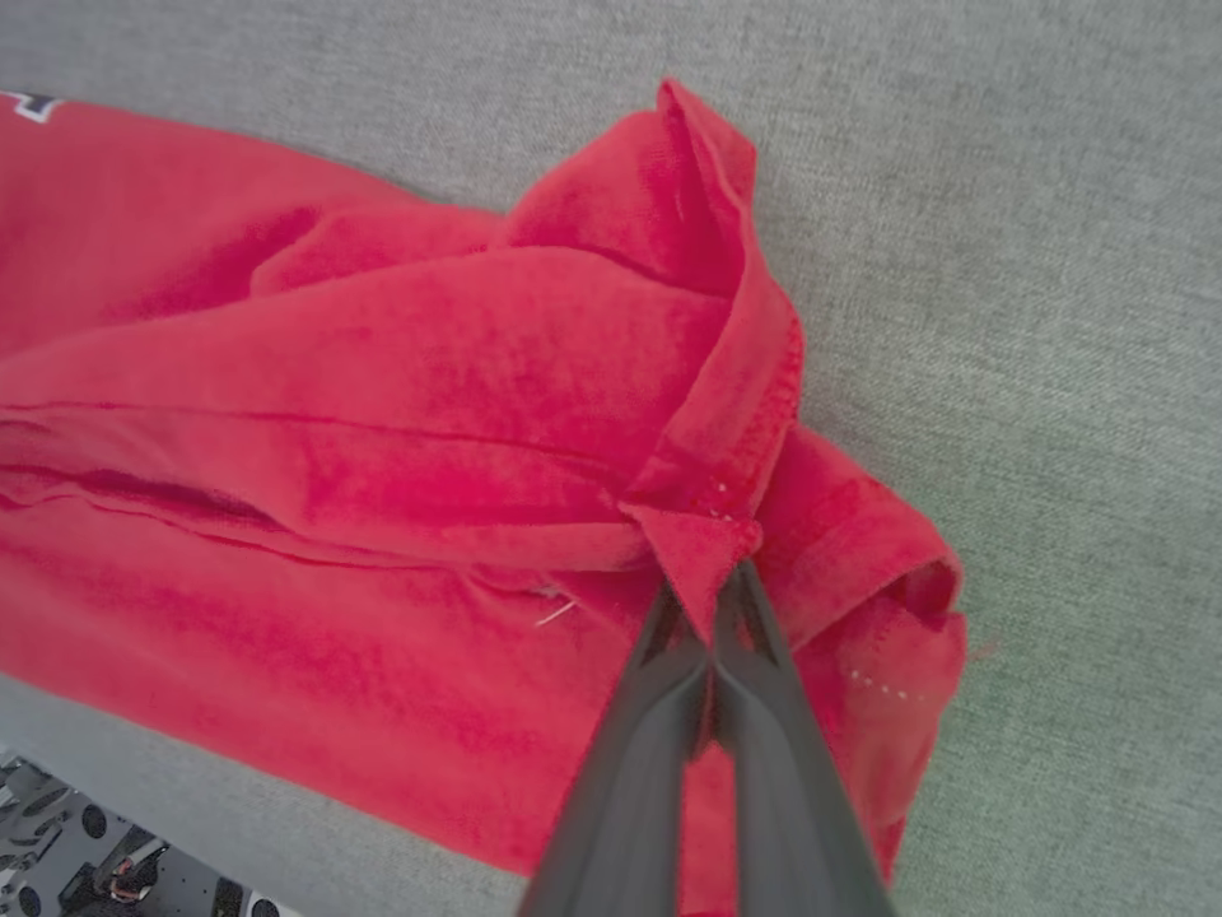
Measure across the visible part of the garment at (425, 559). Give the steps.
True size ≈ 14.1 cm
Edge pixels: (424, 834), (427, 202)
Apparent size = √((427 − 424)² + (834 − 202)²) = 632 px
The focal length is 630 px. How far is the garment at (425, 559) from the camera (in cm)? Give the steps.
Depth = focal length × true size / apparent size = 630 × 14.1 / 632 = 14.1 cm
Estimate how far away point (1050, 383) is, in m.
0.117
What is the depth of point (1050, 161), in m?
0.116
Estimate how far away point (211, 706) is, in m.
0.154
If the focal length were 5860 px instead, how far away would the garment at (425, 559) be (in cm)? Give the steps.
Depth = focal length × true size / apparent size = 5860 × 14.1 / 632 = 130.7 cm
